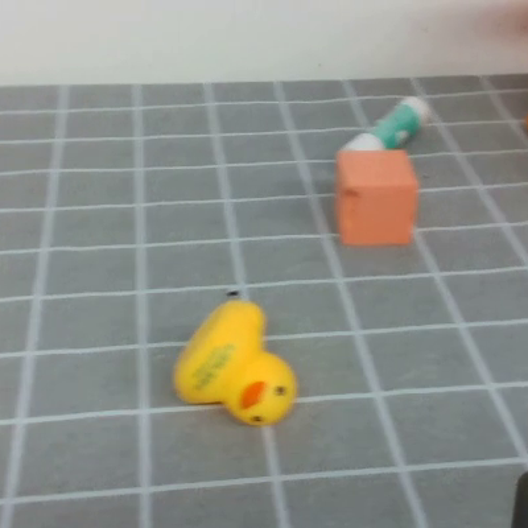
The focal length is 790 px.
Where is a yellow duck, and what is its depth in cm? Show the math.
Position in the image: (225, 366)
Endpoints: (191, 342), (296, 380)
Apparent span = sqrt((296 - 191)^2 + (380 - 342)^2) = 112 px
Physical span: about 4.6 cm
Depth = focal length * physical span / apparent span = 790 * 4.6 / 112 = 32.4 cm
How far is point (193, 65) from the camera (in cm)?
59.3
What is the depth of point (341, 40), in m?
0.59
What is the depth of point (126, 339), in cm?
37.3
